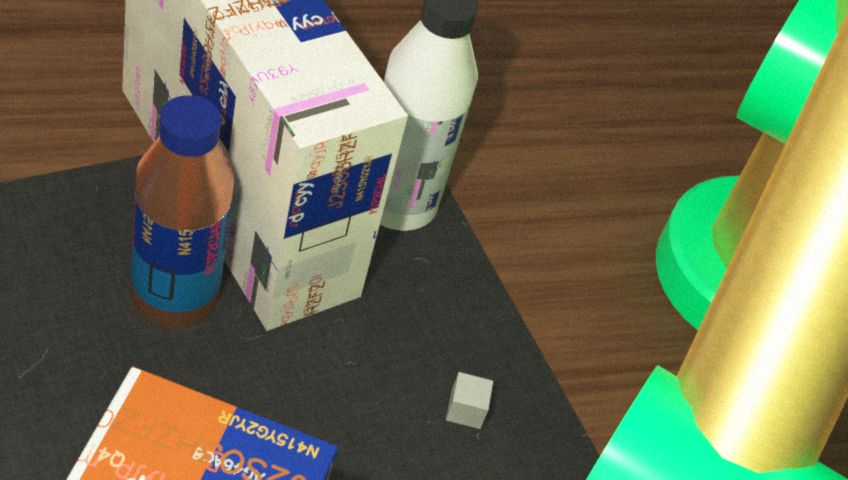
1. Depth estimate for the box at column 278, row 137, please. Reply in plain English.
The box at column 278, row 137 has a depth from the camera of 70.8 cm.
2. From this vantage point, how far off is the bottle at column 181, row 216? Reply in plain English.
The depth of the bottle at column 181, row 216 is 72.3 cm.
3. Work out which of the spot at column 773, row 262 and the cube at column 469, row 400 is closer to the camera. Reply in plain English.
Measured from the camera, the closer of the spot at column 773, row 262 and the cube at column 469, row 400 is the spot at column 773, row 262.
